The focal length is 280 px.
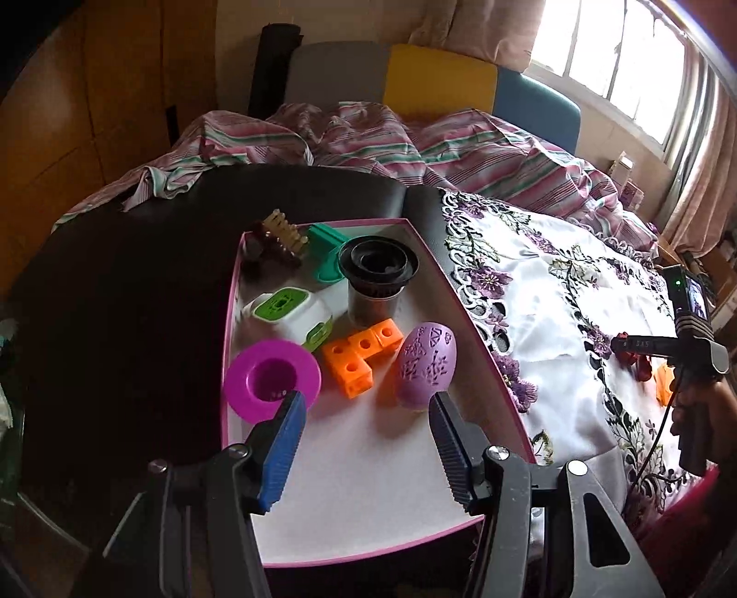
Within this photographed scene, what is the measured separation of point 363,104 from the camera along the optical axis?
2.320 feet

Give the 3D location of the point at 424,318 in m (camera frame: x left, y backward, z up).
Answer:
(-0.053, -0.255, 0.003)

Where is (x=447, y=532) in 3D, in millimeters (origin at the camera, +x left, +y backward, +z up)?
(-45, -120, -116)

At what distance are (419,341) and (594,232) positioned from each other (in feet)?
2.04

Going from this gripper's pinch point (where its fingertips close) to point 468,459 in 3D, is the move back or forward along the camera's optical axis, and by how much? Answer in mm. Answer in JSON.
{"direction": "back", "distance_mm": 56}

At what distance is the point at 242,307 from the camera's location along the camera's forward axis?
0.24 metres

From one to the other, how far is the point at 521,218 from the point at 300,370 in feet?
1.57

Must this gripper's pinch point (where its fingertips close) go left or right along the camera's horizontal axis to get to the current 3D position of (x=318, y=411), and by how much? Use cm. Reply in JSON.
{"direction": "left", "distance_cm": 3.3}

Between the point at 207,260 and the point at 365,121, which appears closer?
the point at 207,260

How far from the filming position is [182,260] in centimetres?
29.3

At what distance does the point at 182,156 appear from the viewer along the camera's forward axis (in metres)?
0.47

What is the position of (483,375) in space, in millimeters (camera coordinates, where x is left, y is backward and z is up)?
(-90, -203, -41)

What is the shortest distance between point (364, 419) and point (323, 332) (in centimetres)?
6.8

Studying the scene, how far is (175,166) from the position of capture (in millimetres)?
443

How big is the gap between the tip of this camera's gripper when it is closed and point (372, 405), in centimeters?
7.3

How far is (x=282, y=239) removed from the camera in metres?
0.24

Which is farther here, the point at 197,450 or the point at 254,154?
the point at 254,154

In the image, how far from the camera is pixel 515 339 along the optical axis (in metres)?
0.26

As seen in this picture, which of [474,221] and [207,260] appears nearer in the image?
[207,260]

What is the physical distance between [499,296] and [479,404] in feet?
0.47

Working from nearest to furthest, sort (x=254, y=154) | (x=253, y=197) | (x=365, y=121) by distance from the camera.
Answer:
1. (x=253, y=197)
2. (x=254, y=154)
3. (x=365, y=121)

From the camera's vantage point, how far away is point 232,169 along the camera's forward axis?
1.574ft

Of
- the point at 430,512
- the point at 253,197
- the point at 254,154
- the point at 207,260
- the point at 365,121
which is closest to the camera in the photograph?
the point at 430,512

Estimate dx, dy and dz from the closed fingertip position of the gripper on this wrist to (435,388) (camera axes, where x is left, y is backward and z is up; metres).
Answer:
(-0.048, -0.055, -0.011)

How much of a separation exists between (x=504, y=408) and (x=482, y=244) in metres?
0.26

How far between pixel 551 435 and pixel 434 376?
0.12 m

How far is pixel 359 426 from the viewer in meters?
0.19
